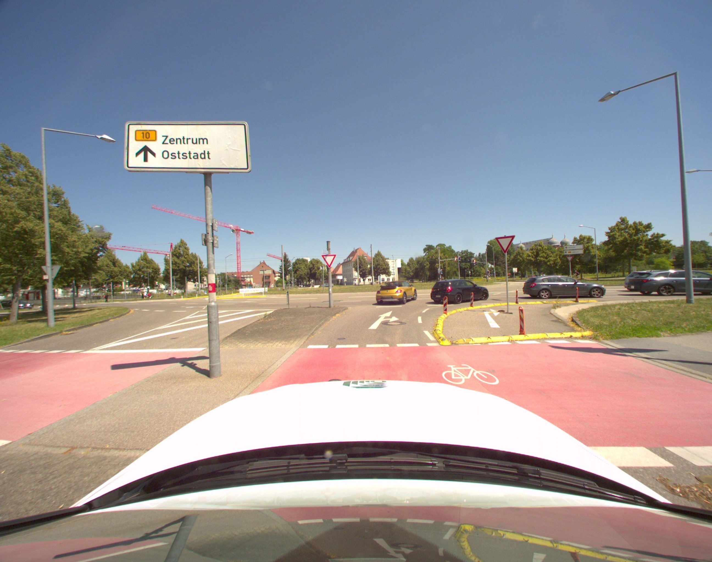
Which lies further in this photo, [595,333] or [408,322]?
[408,322]

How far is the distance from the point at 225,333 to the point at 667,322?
1313 cm

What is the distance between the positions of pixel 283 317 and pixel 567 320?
1018 centimetres

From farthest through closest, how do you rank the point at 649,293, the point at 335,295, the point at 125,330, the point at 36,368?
1. the point at 335,295
2. the point at 649,293
3. the point at 125,330
4. the point at 36,368

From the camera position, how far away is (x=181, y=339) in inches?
322

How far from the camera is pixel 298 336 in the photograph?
708 centimetres

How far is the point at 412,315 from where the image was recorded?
1109 cm

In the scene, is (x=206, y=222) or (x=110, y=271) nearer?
(x=206, y=222)

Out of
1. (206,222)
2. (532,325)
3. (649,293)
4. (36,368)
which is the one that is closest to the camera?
(206,222)

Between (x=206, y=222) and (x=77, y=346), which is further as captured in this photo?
(x=77, y=346)

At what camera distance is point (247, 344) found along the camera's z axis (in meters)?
6.70

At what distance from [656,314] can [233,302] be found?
1075 inches

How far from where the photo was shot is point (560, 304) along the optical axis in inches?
504

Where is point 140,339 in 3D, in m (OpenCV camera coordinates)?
(-7.28, 1.95, 8.78)

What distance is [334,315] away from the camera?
11.5m

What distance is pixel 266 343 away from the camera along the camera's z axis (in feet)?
21.9

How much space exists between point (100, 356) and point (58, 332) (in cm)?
794

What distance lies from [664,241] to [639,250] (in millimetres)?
2907

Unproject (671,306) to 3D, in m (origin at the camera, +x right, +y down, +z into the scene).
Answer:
(11.76, 1.02, 10.10)

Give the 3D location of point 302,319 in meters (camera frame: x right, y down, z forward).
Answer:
(-2.22, 1.50, 10.13)

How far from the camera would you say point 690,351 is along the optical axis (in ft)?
16.4

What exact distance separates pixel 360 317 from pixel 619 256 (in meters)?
56.3

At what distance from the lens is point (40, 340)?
10282 millimetres
